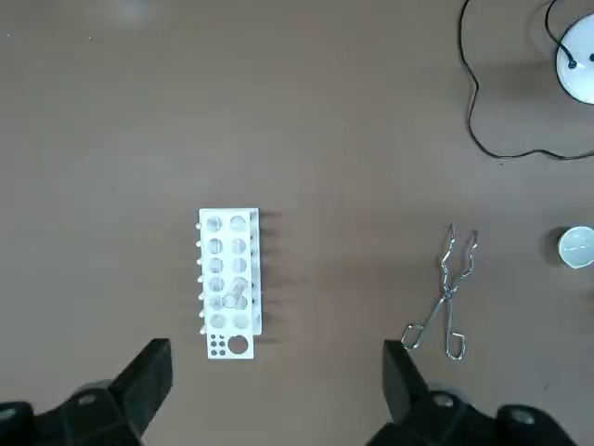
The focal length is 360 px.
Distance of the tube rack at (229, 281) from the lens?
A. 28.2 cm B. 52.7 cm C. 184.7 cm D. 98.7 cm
B
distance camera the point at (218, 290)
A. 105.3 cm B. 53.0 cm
B
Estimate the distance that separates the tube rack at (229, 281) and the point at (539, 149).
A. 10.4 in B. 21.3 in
B
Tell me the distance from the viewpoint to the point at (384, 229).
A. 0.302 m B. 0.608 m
B
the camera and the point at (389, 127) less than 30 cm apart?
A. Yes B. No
B
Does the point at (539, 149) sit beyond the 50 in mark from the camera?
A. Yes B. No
B
